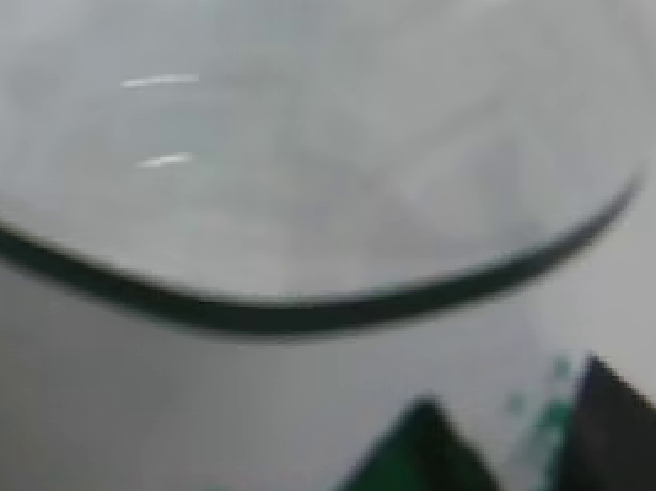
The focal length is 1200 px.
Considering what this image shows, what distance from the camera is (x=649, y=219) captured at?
414 mm

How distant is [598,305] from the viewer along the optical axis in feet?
1.38

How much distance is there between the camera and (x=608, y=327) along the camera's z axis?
422 millimetres

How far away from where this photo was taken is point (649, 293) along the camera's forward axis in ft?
1.36

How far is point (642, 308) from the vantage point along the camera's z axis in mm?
417

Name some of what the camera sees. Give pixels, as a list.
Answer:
- bottle [227,337]
